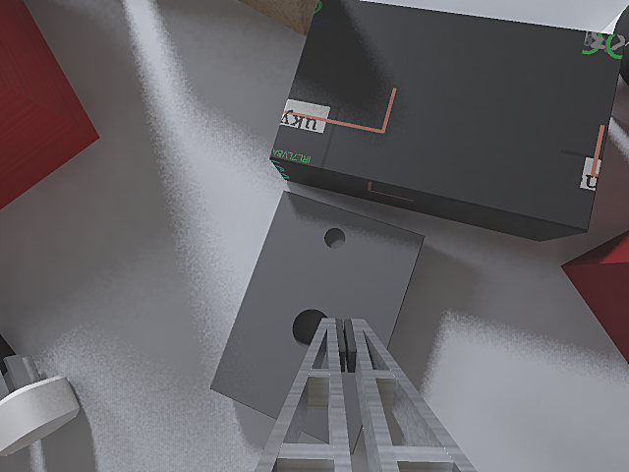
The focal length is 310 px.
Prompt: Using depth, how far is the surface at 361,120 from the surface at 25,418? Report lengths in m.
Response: Approx. 0.195 m

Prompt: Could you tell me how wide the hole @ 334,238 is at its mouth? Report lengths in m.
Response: Approx. 0.009 m

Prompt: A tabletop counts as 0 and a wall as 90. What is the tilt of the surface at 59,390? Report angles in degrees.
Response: Approx. 90°

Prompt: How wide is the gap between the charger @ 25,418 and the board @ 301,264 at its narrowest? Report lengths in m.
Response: Approx. 0.077 m

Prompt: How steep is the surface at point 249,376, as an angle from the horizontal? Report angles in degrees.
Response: Approx. 0°

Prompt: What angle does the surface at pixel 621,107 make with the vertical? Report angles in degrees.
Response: Approx. 0°

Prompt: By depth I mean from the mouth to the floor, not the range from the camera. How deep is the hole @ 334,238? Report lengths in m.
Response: Approx. 0.003 m

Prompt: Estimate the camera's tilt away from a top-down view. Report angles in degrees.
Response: Approx. 11°

